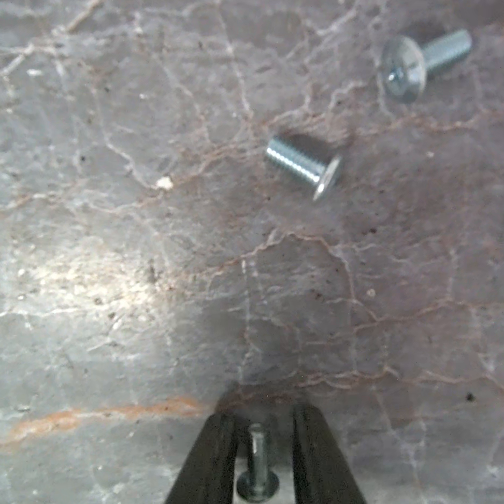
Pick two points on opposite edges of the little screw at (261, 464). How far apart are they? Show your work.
Real size ≈ 1.7 cm
Edge pixels: (253, 503), (267, 438)
Apparent size = √((267 − 253)² + (503 − 438)²) = 66 px
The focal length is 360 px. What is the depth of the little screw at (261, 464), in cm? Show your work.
Depth = focal length × real size ÷ apparent size = 360 × 1.7 ÷ 66 = 9.3 cm
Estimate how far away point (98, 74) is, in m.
0.077
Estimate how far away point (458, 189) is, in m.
0.081
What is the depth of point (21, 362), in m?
0.094
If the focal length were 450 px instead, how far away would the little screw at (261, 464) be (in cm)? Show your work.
Depth = focal length × real size ÷ apparent size = 450 × 1.7 ÷ 66 = 11.6 cm
